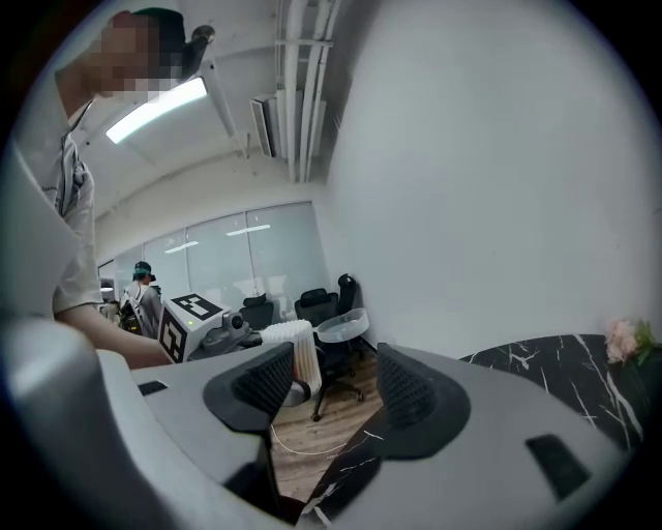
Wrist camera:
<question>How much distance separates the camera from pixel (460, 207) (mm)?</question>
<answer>About 568 mm from the camera.</answer>
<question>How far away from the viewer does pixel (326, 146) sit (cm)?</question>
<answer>Approximately 221.3 cm.</answer>
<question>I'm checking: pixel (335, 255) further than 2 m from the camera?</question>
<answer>yes</answer>
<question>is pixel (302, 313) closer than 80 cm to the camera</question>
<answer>no</answer>
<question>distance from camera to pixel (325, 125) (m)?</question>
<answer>Pixel (325, 125) sits about 1.993 m away.</answer>
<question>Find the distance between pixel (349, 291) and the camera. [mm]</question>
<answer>2179 mm or so.</answer>
